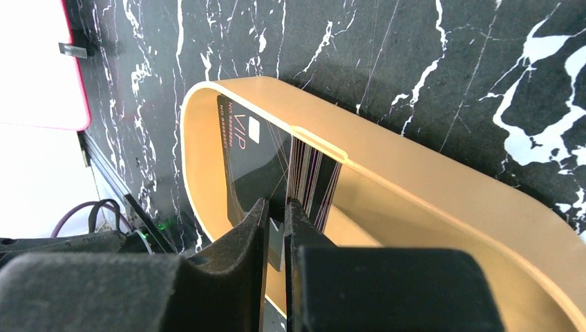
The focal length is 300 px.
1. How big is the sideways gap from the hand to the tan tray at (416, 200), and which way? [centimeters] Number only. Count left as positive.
-4.1
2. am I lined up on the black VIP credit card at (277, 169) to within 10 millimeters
No.
